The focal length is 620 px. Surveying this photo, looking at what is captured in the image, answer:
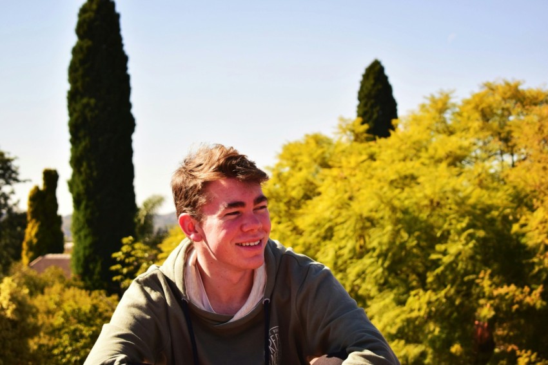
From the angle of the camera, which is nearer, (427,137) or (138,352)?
(138,352)

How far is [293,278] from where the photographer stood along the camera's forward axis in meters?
2.51

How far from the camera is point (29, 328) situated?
1033cm

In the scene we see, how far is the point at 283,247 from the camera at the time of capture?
2656 millimetres

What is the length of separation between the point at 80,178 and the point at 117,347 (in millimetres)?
17070

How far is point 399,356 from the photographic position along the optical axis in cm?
970

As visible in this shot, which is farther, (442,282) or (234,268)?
(442,282)

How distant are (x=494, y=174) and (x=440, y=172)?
8.41 ft

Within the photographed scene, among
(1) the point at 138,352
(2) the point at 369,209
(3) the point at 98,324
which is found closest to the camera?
(1) the point at 138,352

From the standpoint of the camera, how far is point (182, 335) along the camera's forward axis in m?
2.49

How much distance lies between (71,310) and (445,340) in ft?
24.9

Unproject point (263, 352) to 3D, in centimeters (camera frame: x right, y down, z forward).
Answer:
(-4, 68, 247)

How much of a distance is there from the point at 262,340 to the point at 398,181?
9.09 meters

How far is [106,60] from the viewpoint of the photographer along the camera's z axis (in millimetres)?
18906

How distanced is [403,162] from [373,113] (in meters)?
12.3

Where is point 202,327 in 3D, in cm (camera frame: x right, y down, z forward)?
(-29, 59, 250)

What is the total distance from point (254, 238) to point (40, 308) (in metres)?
13.0

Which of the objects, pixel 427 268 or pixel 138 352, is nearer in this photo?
pixel 138 352

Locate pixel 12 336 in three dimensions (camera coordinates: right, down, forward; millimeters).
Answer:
(-4315, 2538, 10156)

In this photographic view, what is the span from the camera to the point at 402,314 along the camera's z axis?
964 centimetres

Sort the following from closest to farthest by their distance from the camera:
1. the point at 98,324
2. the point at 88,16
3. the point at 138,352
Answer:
the point at 138,352
the point at 98,324
the point at 88,16

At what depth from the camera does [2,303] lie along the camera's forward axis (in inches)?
391

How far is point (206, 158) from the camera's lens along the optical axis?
95.7 inches
